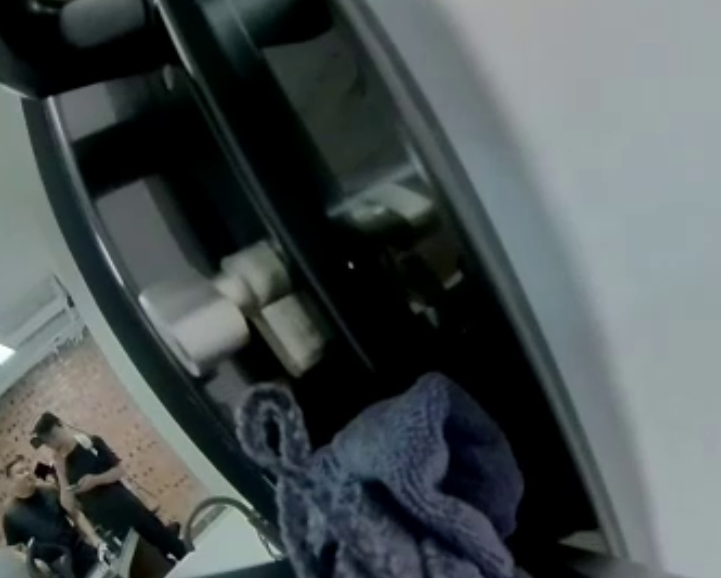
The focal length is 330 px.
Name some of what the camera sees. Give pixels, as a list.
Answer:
- bunched blue-grey knitted cloth (416, 548)

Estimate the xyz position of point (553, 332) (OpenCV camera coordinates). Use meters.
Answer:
(0.036, 0.007, 0.054)

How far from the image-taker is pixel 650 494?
0.160 feet

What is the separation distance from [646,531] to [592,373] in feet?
0.20

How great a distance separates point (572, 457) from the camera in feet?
0.18

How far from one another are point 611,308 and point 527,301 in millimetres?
16

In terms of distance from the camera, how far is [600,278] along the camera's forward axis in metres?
0.05

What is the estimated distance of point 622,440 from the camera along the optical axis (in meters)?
0.05

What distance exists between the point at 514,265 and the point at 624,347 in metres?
0.03

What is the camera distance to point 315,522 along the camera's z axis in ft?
0.23

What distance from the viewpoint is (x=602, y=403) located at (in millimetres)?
52

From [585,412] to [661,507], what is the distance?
0.133 feet

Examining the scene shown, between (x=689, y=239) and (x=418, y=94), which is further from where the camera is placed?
(x=418, y=94)

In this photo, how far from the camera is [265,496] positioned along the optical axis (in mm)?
134

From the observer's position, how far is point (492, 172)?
54 millimetres

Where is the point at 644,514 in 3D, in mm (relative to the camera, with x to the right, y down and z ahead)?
(73, 57, 51)
